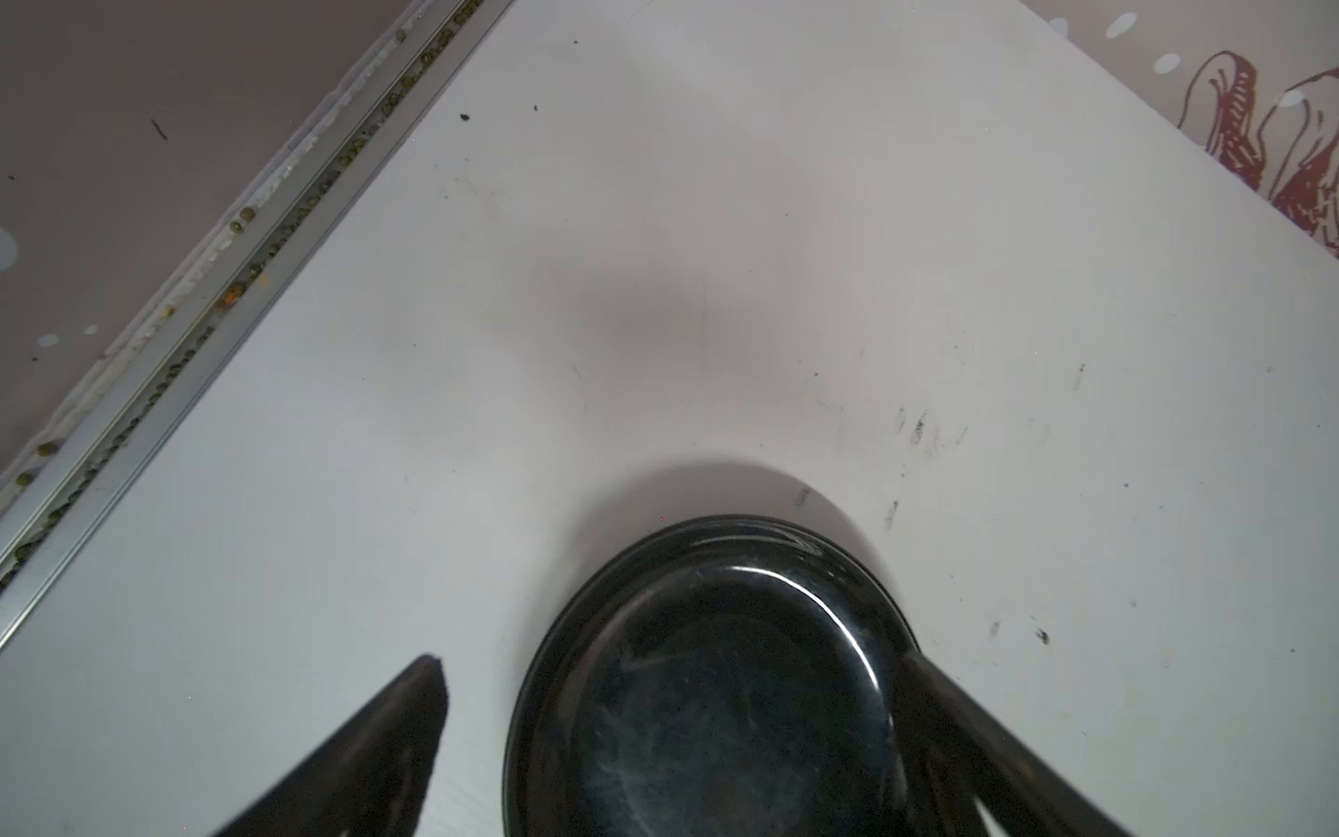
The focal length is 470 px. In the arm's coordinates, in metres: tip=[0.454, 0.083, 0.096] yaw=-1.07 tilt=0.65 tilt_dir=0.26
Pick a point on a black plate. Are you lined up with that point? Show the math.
Black plate: at (704, 716)
Going straight down, the gripper lands at: (627, 604)
Gap right in the image ≈ 0.027 m
Gap up in the image ≈ -0.038 m
Image right, in the arm's axes = (cos(yaw), sin(yaw)) = (cos(-1.07), sin(-1.07)) = (0.480, -0.877)
Image up, in the arm's axes = (-sin(yaw), cos(yaw)) = (0.877, 0.480)
Move = gap right * image right + gap up * image up = 0.027 * (0.480, -0.877) + (-0.038) * (0.877, 0.480) = (-0.020, -0.042) m
Target = tip + move = (0.454, 0.083) + (-0.020, -0.042) = (0.434, 0.041) m
Distance to move = sqrt((-0.020)^2 + (-0.042)^2) = 0.047 m
Lined up (within 0.02 m)? 0.047 >= 0.02, so no
